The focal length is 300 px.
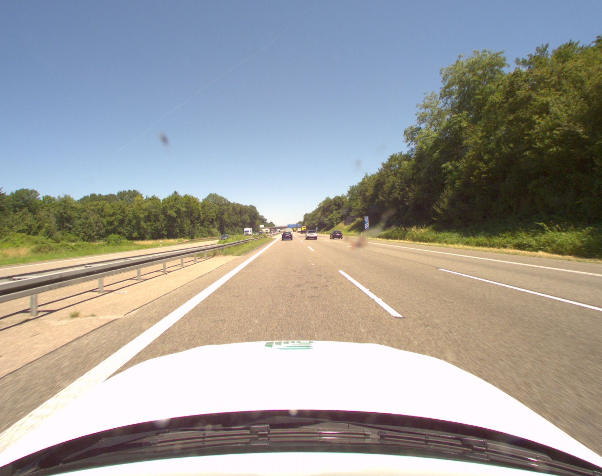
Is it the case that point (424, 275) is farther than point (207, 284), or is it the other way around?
point (424, 275)

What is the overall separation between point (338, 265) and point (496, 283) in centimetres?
603

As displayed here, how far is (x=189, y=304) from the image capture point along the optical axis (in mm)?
6196

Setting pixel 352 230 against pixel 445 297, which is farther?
pixel 352 230

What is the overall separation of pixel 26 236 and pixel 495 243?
8428 centimetres

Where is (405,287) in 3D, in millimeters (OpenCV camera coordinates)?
(2646, 1244, 7891)

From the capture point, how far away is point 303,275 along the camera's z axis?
10.3 m

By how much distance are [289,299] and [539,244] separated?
1854cm

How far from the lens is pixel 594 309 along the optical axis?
18.8 ft

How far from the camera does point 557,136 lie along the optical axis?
64.9 feet

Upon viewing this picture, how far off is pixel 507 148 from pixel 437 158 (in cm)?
1137

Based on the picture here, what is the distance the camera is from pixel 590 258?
1490 cm

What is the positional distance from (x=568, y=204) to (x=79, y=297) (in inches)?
1049

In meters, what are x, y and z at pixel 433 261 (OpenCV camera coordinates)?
(5.85, 1.04, 13.73)

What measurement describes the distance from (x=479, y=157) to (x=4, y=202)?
8155 cm

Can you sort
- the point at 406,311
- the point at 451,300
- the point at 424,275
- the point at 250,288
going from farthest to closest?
the point at 424,275
the point at 250,288
the point at 451,300
the point at 406,311

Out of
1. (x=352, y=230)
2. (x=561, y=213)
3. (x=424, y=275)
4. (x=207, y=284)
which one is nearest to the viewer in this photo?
(x=207, y=284)

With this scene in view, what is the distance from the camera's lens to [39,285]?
5.33m

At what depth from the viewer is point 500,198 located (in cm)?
2728

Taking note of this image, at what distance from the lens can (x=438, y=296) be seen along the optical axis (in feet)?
22.6

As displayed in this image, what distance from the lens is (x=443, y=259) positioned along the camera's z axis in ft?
48.1

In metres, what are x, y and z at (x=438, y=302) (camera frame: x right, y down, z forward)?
(2.78, 1.28, 6.32)

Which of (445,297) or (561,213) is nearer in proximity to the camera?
(445,297)
